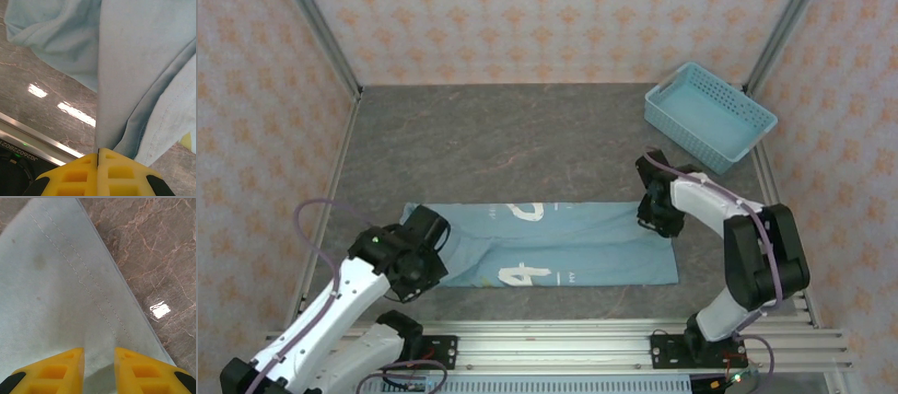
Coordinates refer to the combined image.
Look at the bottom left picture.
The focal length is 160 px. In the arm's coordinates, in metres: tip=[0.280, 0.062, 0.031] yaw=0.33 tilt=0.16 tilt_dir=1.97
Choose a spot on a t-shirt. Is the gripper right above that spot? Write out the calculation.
T-shirt: at (48, 292)
Spot straight below the gripper: (100, 341)
Gap right in the image ≈ -0.032 m
Gap up in the image ≈ 0.034 m
Image right, in the arm's axes = (cos(yaw), sin(yaw)) = (cos(0.33), sin(0.33)) = (0.946, 0.324)
Image up, in the arm's axes = (-sin(yaw), cos(yaw)) = (-0.324, 0.946)
Move = gap right * image right + gap up * image up = -0.032 * (0.946, 0.324) + 0.034 * (-0.324, 0.946) = (-0.041, 0.022) m
Goal = tip + move = (0.280, 0.062) + (-0.041, 0.022) = (0.239, 0.084) m
Length of the move = sqrt((-0.041)^2 + 0.022^2) = 0.047 m
Lined up (within 0.02 m)? 0.047 >= 0.02, so no
